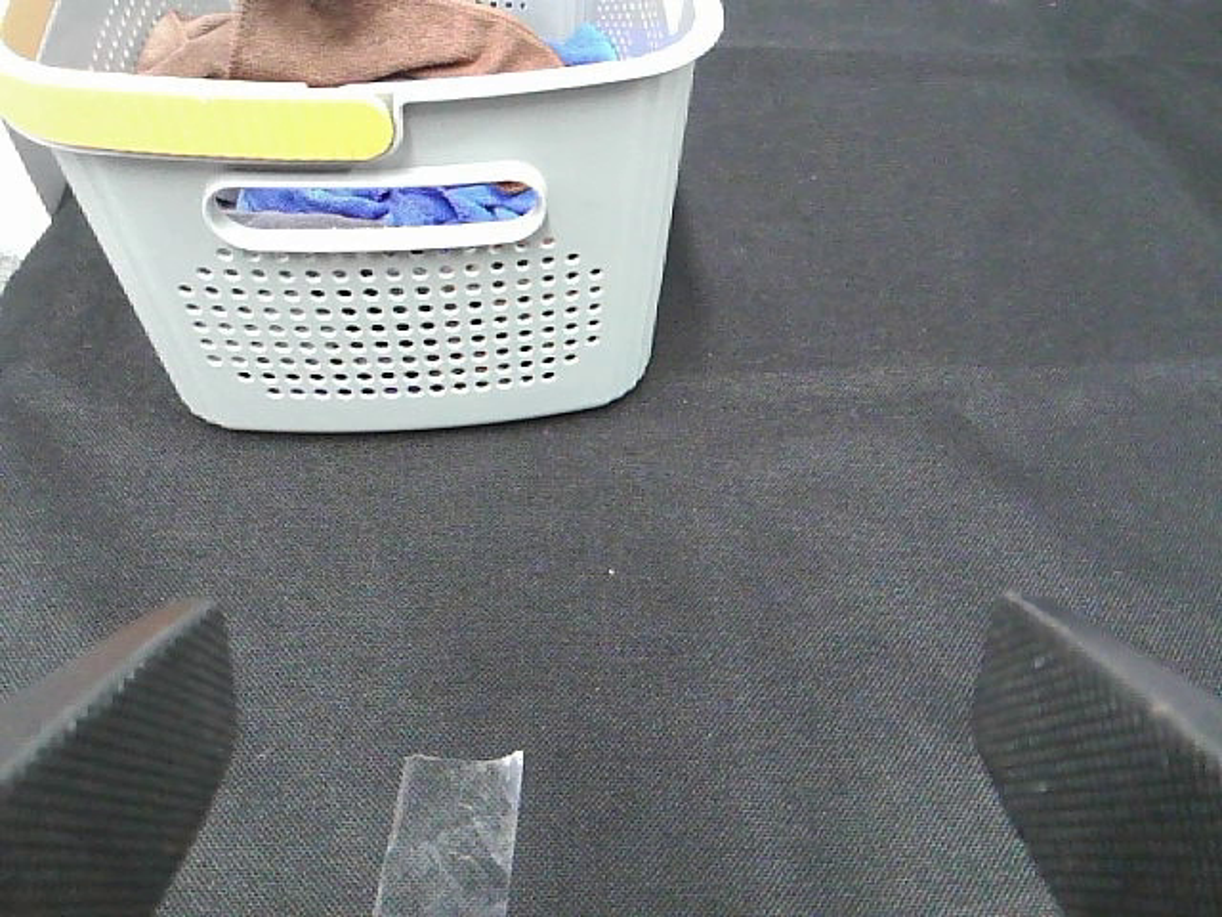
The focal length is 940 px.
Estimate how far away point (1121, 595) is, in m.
0.415
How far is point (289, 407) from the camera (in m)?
0.443
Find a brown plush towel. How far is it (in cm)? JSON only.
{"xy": [354, 39], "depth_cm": 48.6}
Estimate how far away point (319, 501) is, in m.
0.436
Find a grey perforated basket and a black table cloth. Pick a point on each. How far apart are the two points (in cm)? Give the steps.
Grey perforated basket: at (411, 325), depth: about 40.1 cm
Black table cloth: at (650, 765), depth: about 36.1 cm
Difference across the image: about 19.8 cm
Depth difference = 40.1 - 36.1 = 4.0 cm
Total distance = sqrt(difference across the image^2 + depth difference^2) = sqrt(19.8^2 + 4.0^2) = 20.2 cm
